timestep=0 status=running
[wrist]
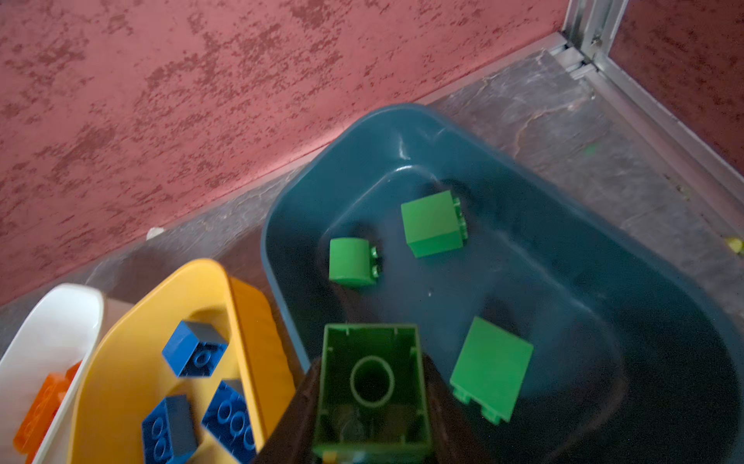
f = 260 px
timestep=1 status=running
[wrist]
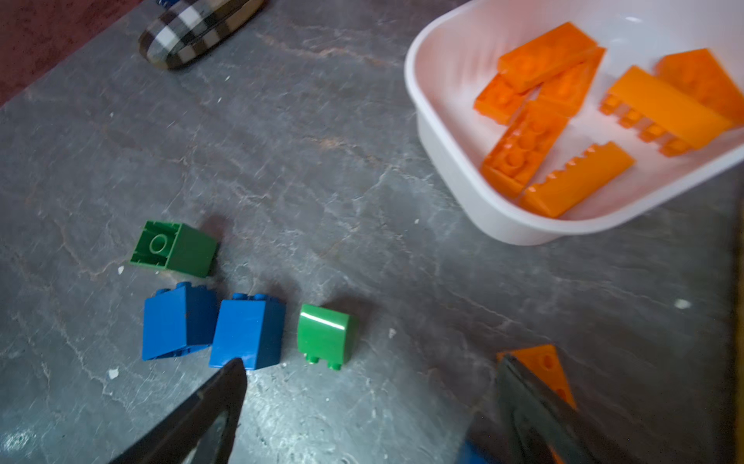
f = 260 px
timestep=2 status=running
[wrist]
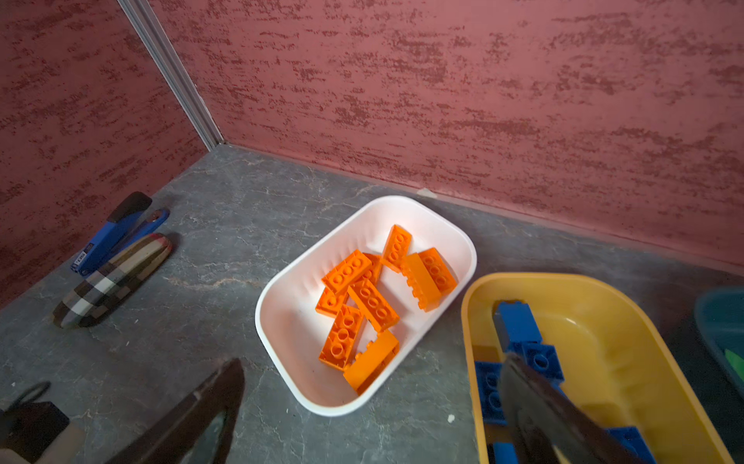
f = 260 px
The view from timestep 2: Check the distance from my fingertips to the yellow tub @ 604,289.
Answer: 11.3 in.
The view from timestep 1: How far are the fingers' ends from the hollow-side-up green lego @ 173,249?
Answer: 6.4 in.
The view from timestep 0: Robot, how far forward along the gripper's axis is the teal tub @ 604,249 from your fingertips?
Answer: 1.8 in.
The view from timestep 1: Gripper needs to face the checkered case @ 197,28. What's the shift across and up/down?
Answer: Left 7.2 in; up 5.5 in.
